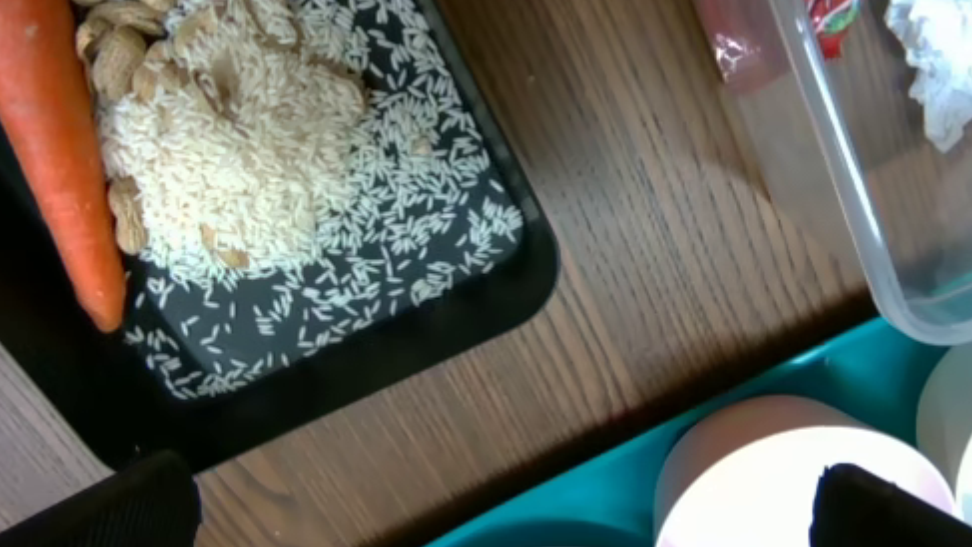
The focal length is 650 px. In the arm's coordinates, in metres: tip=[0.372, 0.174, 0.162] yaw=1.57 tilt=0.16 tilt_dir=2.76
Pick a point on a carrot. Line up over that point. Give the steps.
Carrot: at (46, 118)
Going straight down, the gripper lands at: (480, 217)
Gap right in the picture ≈ -0.142 m
Gap up in the picture ≈ 0.040 m
Picture right, in the arm's axes = (cos(yaw), sin(yaw)) = (cos(1.57), sin(1.57)) = (0.001, 1.000)
Picture up, in the arm's axes = (-sin(yaw), cos(yaw)) = (-1.000, 0.001)
Move = gap right · picture right + gap up · picture up = -0.142 · (0.001, 1.000) + 0.040 · (-1.000, 0.001) = (-0.040, -0.142) m
Goal = tip + move = (0.372, 0.174) + (-0.040, -0.142) = (0.332, 0.032) m
Length of the move = √((-0.040)² + (-0.142)²) = 0.148 m
Lined up to begin with (within 0.02 m)? 0.148 ≥ 0.02, so no
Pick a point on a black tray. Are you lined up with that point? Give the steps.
Black tray: at (464, 278)
Going straight down, the gripper lands at: (480, 217)
Gap right in the picture ≈ -0.006 m
Gap up in the picture ≈ -0.025 m
Picture right, in the arm's axes = (cos(yaw), sin(yaw)) = (cos(1.57), sin(1.57)) = (0.001, 1.000)
Picture up, in the arm's axes = (-sin(yaw), cos(yaw)) = (-1.000, 0.001)
Move = gap right · picture right + gap up · picture up = -0.006 · (0.001, 1.000) + (-0.025) · (-1.000, 0.001) = (0.025, -0.006) m
Goal = tip + move = (0.372, 0.174) + (0.025, -0.006) = (0.397, 0.168) m
Length of the move = √(0.025² + (-0.006)²) = 0.026 m
Lined up (within 0.02 m)? 0.026 ≥ 0.02, so no
